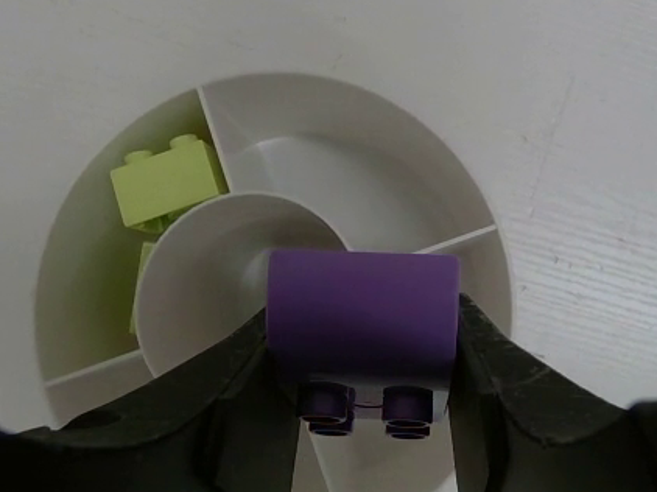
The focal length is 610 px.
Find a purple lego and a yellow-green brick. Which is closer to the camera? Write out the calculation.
Purple lego: at (358, 321), depth: about 10.4 cm
Yellow-green brick: at (159, 186), depth: about 19.5 cm
Comparison: 10.4 < 19.5
Answer: purple lego
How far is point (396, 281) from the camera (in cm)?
10.6
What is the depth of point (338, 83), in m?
0.192
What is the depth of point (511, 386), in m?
0.086
